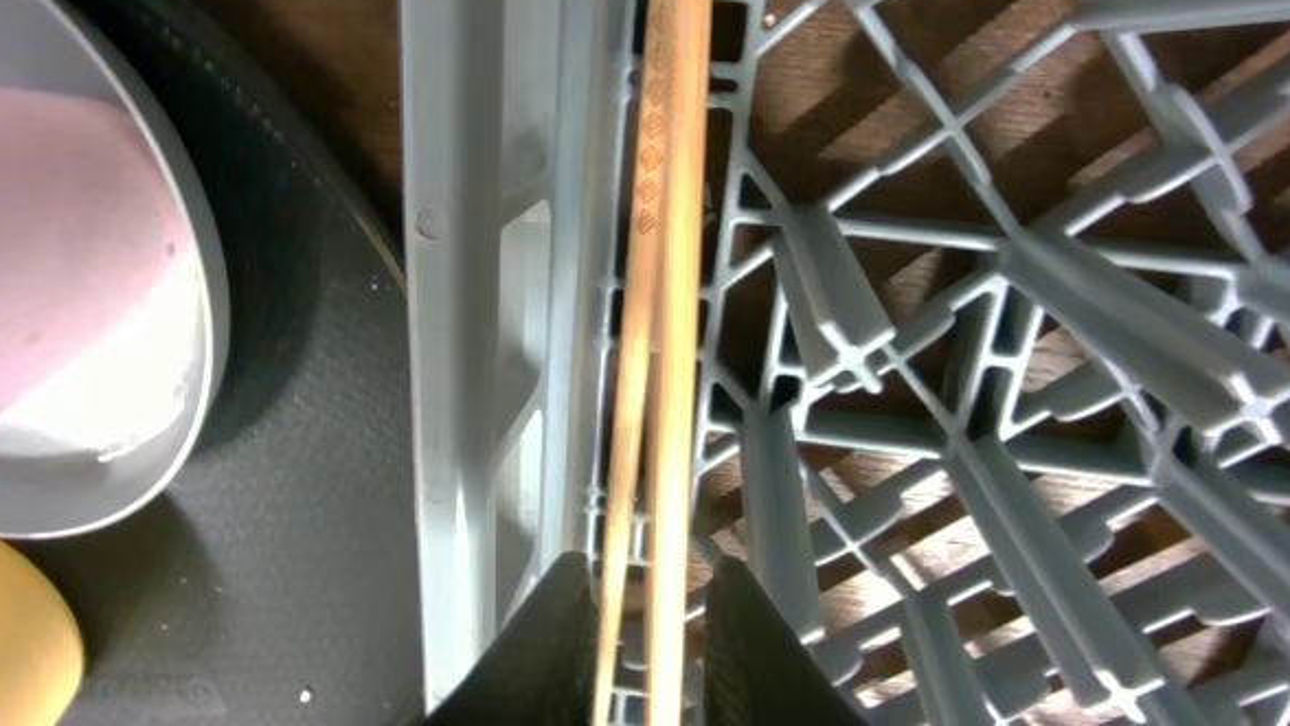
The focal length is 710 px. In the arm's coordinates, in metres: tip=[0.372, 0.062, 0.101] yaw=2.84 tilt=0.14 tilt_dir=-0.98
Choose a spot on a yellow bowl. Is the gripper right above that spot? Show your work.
Yellow bowl: at (12, 641)
Spot straight below the gripper: (679, 326)
Error right in the image ≈ -0.219 m
Error up in the image ≈ -0.113 m
Image right, in the arm's axes = (cos(yaw), sin(yaw)) = (cos(2.84), sin(2.84)) = (-0.955, 0.297)
Image up, in the arm's axes = (-sin(yaw), cos(yaw)) = (-0.297, -0.955)
Move = error right · image right + error up · image up = -0.219 · (-0.955, 0.297) + (-0.113) · (-0.297, -0.955) = (0.243, 0.043) m
Target = tip + move = (0.372, 0.062) + (0.243, 0.043) = (0.615, 0.105) m
Length of the move = √(0.243² + 0.043²) = 0.247 m
Lined up (within 0.02 m)? 0.247 ≥ 0.02, so no
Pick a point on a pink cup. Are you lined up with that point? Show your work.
Pink cup: at (64, 240)
Spot straight below the gripper: (679, 326)
Error right in the image ≈ -0.125 m
Error up in the image ≈ 0.034 m
Image right, in the arm's axes = (cos(yaw), sin(yaw)) = (cos(2.84), sin(2.84)) = (-0.955, 0.297)
Image up, in the arm's axes = (-sin(yaw), cos(yaw)) = (-0.297, -0.955)
Move = error right · image right + error up · image up = -0.125 · (-0.955, 0.297) + 0.034 · (-0.297, -0.955) = (0.109, -0.070) m
Target = tip + move = (0.372, 0.062) + (0.109, -0.070) = (0.481, -0.008) m
Length of the move = √(0.109² + (-0.070)²) = 0.130 m
Lined up (within 0.02 m)? 0.130 ≥ 0.02, so no
